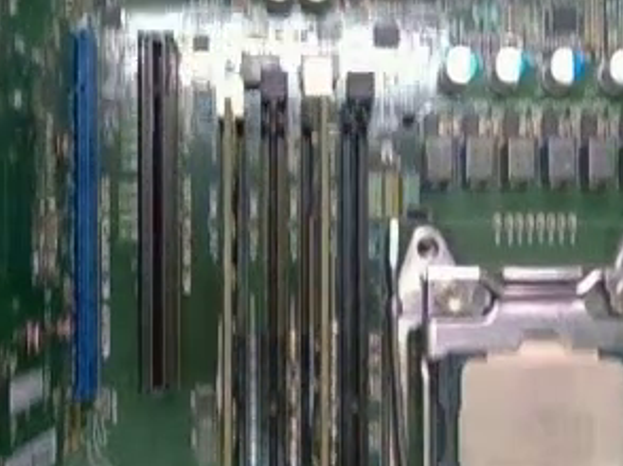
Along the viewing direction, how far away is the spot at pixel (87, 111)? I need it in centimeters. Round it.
21 cm
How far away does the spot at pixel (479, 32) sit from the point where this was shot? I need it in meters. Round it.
0.22 m
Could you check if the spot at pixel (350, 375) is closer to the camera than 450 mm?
yes
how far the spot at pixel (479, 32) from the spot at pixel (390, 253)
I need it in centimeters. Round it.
6 cm
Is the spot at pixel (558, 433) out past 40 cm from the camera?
no
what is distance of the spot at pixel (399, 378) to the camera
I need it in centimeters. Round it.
21 cm
